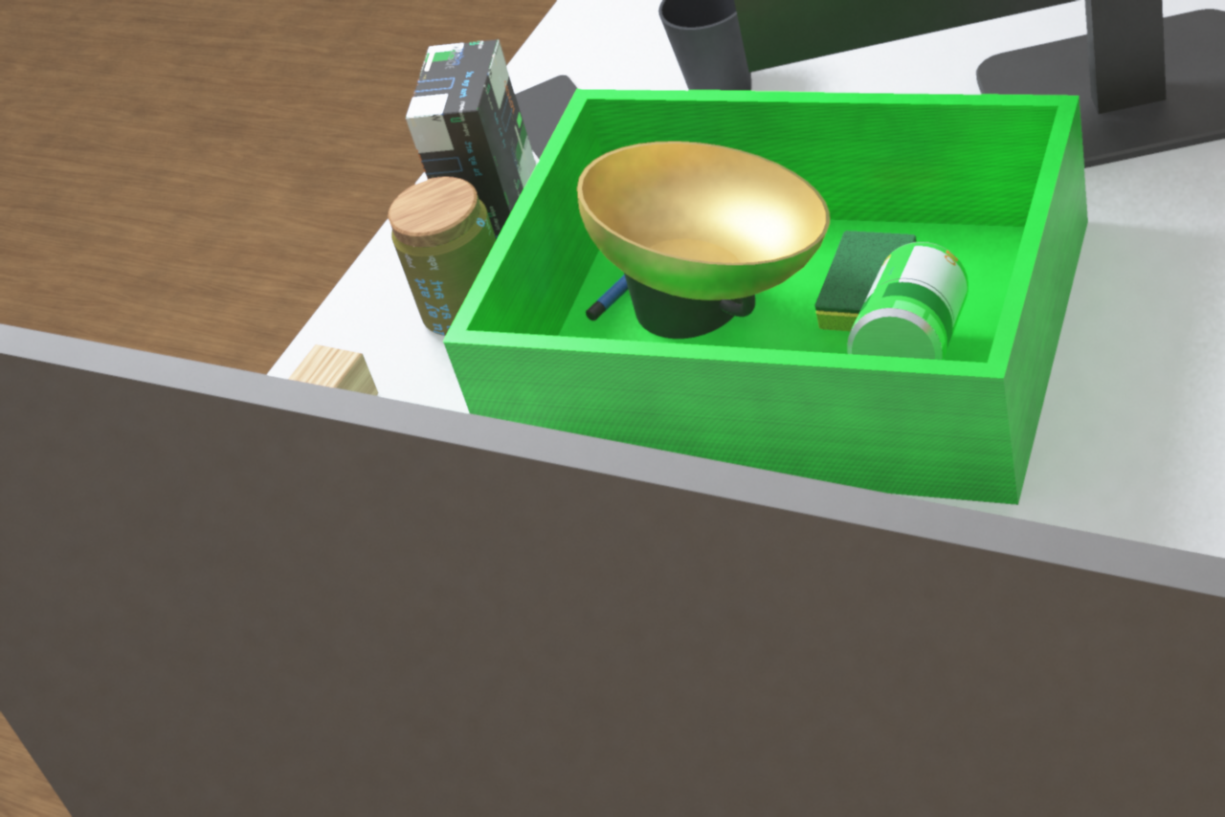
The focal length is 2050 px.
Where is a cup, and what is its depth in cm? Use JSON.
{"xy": [706, 43], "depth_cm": 173.6}
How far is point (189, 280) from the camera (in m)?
3.094
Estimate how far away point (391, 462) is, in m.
1.008
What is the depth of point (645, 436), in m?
1.462
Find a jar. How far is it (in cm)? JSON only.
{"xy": [440, 246], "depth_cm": 158.1}
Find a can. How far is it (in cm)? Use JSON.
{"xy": [912, 304], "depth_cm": 140.2}
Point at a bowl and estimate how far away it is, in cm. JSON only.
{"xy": [701, 218], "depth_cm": 154.6}
